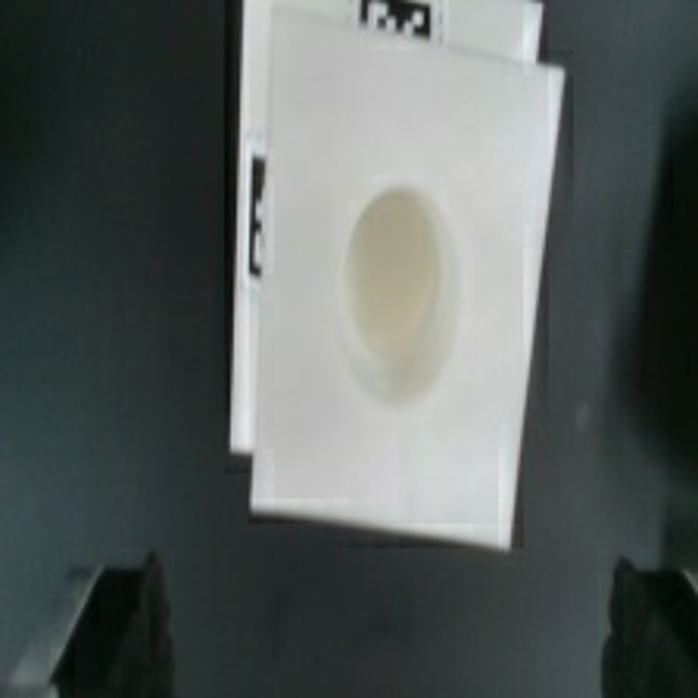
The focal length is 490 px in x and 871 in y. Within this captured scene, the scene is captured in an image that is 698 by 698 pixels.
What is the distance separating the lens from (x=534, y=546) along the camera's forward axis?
17.8 centimetres

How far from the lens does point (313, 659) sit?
18.0 cm

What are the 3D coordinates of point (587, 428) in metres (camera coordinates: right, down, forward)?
(0.082, 0.017, 0.173)

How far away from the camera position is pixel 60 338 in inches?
6.35

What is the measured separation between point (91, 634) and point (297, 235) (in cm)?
5.2

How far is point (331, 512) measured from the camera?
0.104 metres

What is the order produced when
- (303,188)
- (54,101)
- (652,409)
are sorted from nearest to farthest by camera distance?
1. (303,188)
2. (54,101)
3. (652,409)

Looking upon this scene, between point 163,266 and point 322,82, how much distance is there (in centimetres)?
8.7

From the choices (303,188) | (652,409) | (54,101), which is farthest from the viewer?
(652,409)

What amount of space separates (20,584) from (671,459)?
0.757 feet

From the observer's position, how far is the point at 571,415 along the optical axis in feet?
0.565

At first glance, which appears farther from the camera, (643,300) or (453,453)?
(643,300)

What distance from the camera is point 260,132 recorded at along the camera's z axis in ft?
0.496

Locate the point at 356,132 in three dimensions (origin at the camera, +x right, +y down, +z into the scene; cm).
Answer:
(0.1, -2.3, 9.5)

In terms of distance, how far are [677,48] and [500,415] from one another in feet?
0.362

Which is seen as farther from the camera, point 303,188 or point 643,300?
point 643,300

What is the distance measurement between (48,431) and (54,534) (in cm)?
2.1

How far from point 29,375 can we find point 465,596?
0.510 ft

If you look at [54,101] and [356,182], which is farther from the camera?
[54,101]

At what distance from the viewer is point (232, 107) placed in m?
0.154

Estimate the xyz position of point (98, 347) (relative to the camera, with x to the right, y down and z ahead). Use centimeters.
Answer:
(-8.4, 0.1, 16.2)

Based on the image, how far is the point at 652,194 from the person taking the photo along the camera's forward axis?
16.3 cm

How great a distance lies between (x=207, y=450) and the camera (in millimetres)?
168
